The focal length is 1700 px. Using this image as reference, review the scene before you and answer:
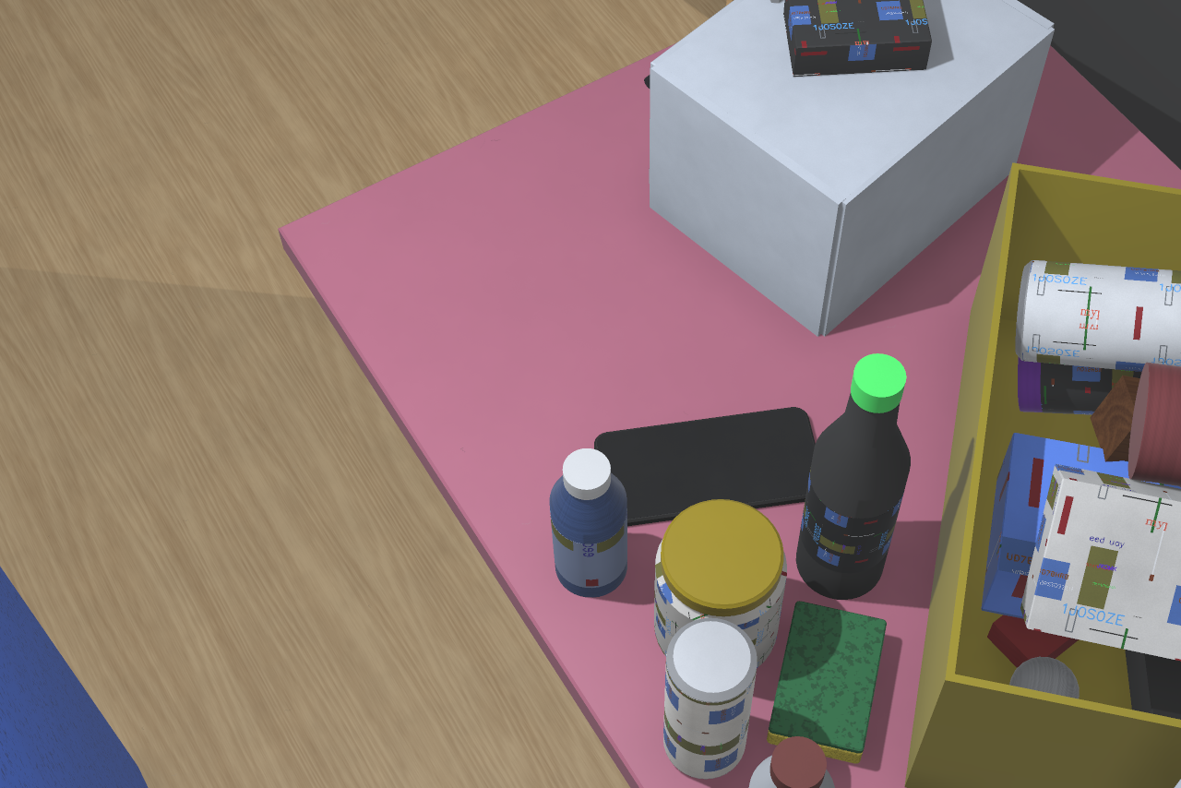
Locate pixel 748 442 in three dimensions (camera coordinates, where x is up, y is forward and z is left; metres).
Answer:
(-0.034, 1.214, -0.113)

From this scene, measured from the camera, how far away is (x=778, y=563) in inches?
41.23

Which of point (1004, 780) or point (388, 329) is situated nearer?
point (1004, 780)

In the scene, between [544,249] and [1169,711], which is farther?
[544,249]

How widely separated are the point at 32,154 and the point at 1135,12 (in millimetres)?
1573

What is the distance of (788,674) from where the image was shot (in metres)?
1.10

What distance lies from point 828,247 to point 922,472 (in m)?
0.17

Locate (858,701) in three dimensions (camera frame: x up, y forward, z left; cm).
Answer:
(-19.6, 108.8, -17.1)

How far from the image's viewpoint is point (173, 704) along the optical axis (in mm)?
1940

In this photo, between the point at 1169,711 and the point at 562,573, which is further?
the point at 562,573

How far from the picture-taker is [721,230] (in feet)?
4.20

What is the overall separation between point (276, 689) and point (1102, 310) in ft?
3.86

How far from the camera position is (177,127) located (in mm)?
2413

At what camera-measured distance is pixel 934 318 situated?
1278mm

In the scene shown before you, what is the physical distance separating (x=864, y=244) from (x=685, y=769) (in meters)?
0.39

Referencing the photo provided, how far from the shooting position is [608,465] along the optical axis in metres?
1.06

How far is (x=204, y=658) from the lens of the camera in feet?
6.46
